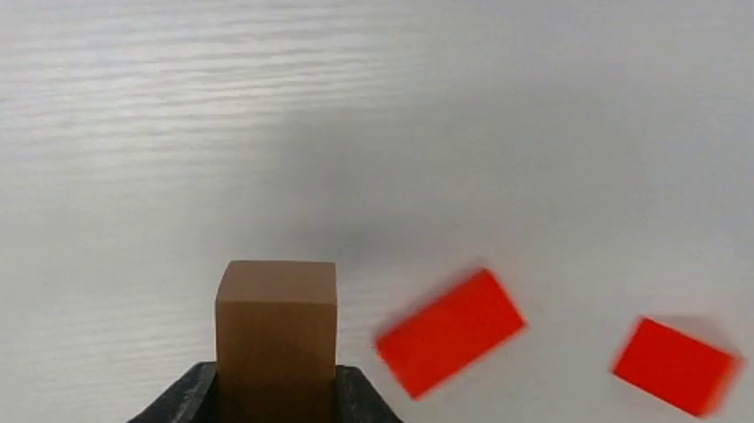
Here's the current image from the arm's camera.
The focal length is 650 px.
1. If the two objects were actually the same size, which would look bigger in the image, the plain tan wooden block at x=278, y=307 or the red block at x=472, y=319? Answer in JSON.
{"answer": "the plain tan wooden block"}
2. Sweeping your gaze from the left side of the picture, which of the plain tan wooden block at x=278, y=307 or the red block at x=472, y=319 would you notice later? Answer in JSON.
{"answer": "the red block"}
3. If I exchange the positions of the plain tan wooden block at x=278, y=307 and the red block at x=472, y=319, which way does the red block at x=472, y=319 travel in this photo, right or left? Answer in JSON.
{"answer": "left"}
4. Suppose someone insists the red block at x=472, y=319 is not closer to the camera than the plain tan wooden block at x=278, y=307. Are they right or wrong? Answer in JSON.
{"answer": "right"}
